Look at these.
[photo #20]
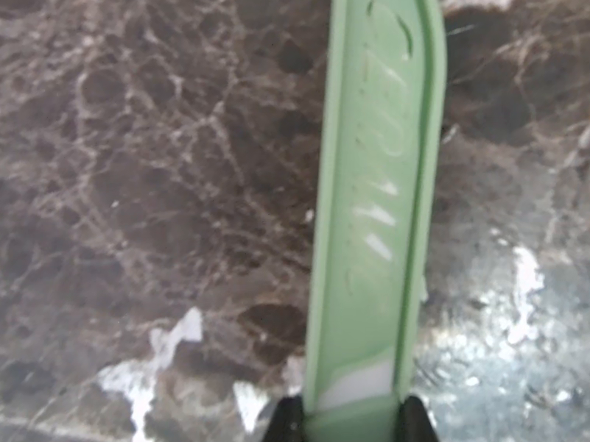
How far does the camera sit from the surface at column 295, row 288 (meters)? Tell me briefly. The camera is 0.103 metres from the surface at column 295, row 288.
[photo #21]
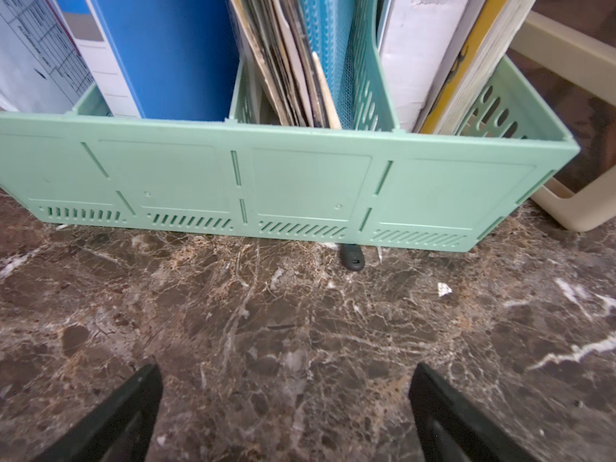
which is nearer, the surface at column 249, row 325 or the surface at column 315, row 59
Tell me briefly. The surface at column 315, row 59 is in front.
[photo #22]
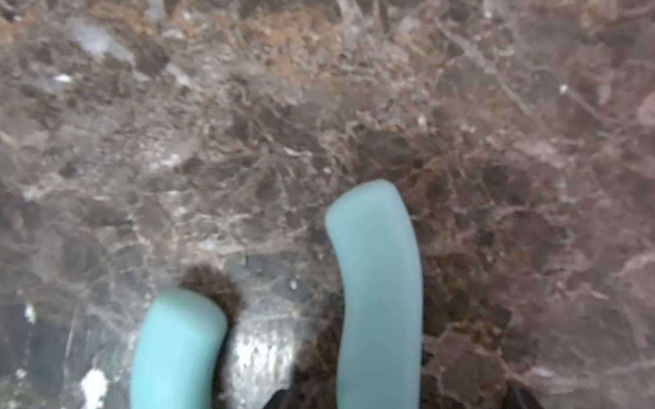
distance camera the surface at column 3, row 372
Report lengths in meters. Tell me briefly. Maybe 0.119 metres.
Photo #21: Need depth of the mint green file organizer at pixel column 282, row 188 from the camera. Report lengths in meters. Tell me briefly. It's about 0.149 metres away.
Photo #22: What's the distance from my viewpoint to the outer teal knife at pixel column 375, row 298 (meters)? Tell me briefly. Somewhere near 0.088 metres.
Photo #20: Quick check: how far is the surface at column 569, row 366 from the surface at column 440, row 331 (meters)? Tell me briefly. That's roughly 0.028 metres.
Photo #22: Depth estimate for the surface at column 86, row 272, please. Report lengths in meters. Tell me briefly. 0.110 metres from the camera.
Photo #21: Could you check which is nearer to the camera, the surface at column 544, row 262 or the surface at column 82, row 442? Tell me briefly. The surface at column 82, row 442 is closest.
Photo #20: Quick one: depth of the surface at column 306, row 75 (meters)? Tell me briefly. Roughly 0.087 metres from the viewpoint.
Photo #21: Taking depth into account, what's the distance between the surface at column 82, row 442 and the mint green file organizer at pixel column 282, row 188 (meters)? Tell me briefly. Straight line: 0.123 metres.
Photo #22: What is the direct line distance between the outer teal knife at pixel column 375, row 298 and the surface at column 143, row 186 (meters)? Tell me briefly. About 0.061 metres apart.
